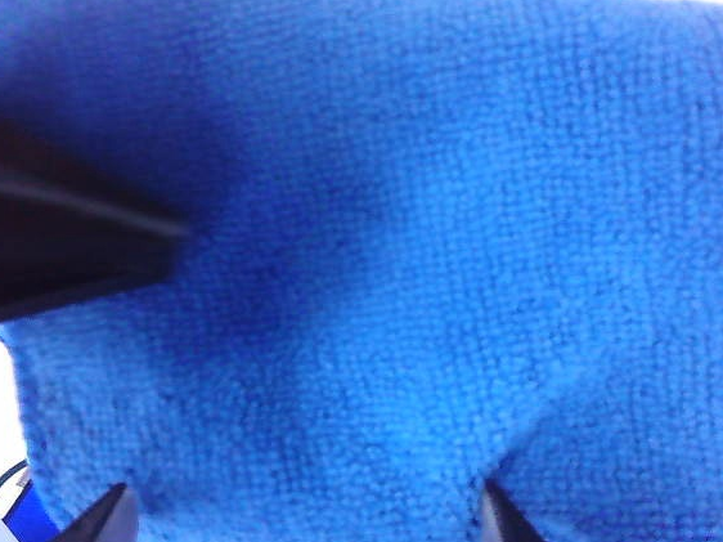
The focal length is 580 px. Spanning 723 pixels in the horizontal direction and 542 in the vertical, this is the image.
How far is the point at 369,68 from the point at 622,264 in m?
0.05

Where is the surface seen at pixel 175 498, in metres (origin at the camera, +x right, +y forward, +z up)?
(-0.033, 0.105, -0.040)

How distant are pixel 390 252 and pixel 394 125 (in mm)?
21

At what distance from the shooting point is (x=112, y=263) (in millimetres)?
92

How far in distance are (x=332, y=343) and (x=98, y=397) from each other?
45mm

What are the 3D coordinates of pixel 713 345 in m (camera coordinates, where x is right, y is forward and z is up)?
(0.056, 0.094, -0.012)

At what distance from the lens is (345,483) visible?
101 millimetres

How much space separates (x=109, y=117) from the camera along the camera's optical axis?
10.3 centimetres

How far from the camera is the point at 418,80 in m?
0.10

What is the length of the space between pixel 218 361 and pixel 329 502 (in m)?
0.03

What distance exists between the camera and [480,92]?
0.10 meters

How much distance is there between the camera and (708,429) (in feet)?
0.31

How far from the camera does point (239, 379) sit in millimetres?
103

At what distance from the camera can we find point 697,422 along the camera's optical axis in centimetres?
9.5

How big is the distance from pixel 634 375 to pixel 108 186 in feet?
0.29

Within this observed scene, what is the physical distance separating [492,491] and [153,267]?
0.218 feet

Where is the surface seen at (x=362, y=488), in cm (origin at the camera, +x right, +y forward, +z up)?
(0.0, 10.1, -3.7)

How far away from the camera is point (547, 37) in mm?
92
